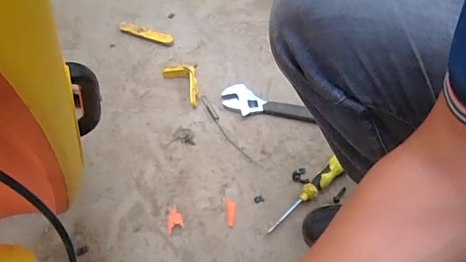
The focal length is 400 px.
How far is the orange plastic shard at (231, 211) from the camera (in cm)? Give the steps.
Edge pixels: (229, 199), (231, 227)
Physical size ≈ 5.0 cm
Apparent size = √((231 - 229)² + (227 - 199)²) = 28 px
Depth = focal length × physical size / apparent size = 400 × 5.0 / 28 = 71.4 cm
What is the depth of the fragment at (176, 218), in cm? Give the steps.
Edge pixels: (175, 207), (169, 233)
Physical size ≈ 4.7 cm
Apparent size = √((175 - 169)² + (233 - 207)²) = 27 px
Depth = focal length × physical size / apparent size = 400 × 4.7 / 27 = 69.6 cm
